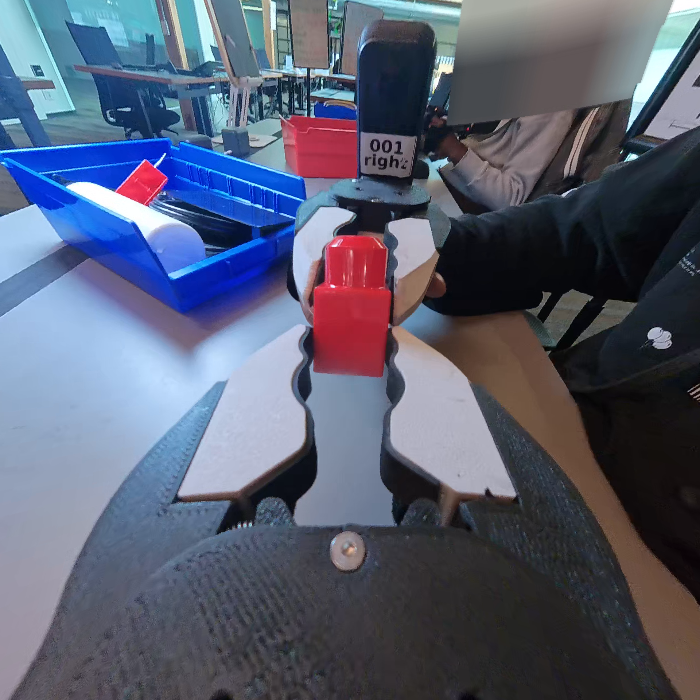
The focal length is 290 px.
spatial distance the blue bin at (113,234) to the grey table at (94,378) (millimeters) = 136
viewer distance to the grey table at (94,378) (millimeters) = 246
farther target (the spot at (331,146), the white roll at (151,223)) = spot at (331,146)
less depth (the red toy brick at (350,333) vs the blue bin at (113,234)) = red toy brick
